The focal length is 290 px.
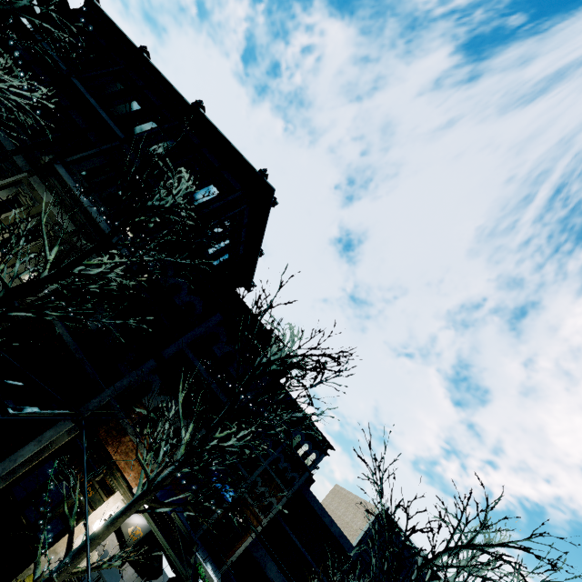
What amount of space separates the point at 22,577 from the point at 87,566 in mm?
8737

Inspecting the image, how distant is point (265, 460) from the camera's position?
2450cm

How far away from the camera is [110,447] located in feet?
29.9

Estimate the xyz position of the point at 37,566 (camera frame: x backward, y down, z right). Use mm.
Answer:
(-5336, 5061, -4644)

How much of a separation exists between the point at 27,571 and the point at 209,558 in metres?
17.9

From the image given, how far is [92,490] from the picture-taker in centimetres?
878

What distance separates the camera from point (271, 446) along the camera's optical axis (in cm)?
2500

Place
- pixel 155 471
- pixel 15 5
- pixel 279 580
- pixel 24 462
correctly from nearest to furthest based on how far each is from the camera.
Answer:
pixel 155 471, pixel 24 462, pixel 15 5, pixel 279 580

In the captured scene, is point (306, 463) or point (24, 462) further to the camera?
point (306, 463)

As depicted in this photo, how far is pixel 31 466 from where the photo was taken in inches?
339

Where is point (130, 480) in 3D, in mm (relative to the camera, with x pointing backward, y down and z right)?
(-8906, 5803, -4912)

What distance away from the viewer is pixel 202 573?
16359 mm

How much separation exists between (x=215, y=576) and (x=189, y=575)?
15.1 metres

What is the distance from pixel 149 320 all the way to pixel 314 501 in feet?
80.2

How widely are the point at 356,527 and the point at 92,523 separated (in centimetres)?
3049

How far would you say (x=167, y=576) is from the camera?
15453mm

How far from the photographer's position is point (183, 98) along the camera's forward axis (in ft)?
48.2

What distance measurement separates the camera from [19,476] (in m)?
8.48

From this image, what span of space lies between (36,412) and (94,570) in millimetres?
3735

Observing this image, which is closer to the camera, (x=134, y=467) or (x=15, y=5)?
(x=134, y=467)

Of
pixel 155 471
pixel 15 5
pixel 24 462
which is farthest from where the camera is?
pixel 15 5

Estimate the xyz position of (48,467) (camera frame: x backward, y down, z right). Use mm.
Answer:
(-12586, 7650, -10482)

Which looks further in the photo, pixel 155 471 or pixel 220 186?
pixel 220 186
